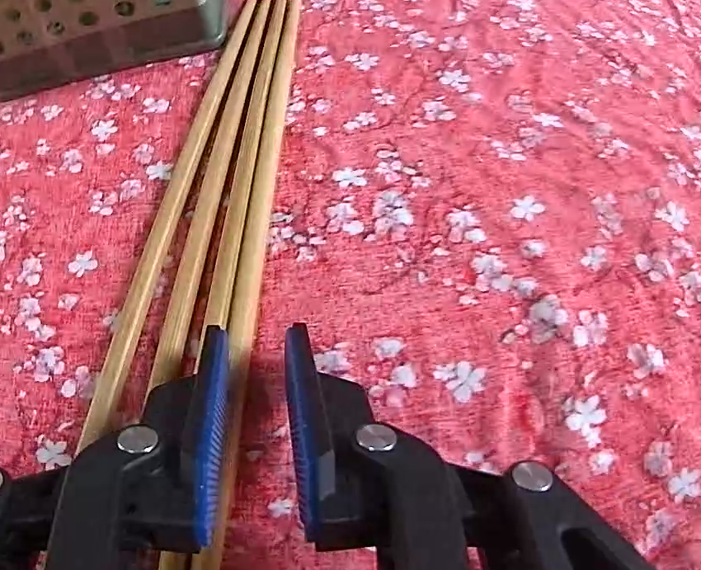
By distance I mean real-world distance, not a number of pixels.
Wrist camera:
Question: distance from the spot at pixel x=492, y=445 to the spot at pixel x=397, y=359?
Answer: about 0.034 metres

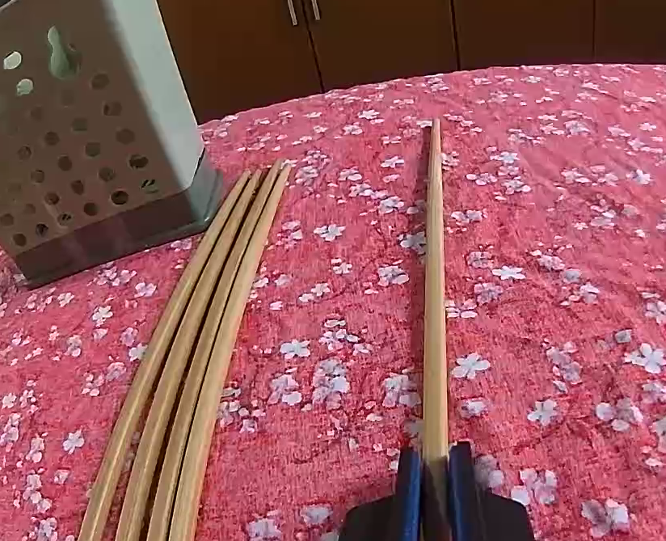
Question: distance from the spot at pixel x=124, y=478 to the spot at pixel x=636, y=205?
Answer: about 0.223 metres

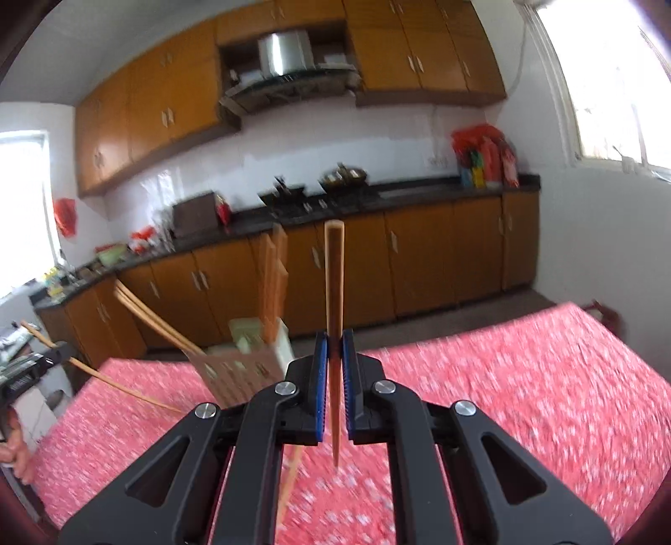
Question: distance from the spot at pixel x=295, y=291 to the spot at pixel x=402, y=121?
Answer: about 1.462 metres

